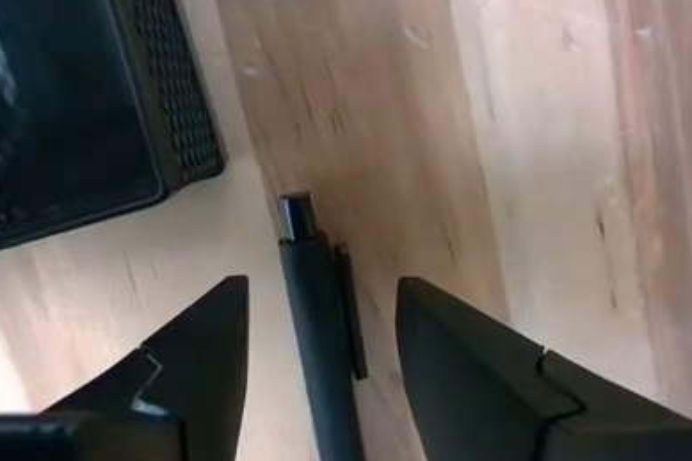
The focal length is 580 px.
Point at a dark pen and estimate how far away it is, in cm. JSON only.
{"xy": [315, 262], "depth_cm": 11.5}
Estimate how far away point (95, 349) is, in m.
0.130
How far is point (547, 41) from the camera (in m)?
0.105
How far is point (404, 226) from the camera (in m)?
0.115
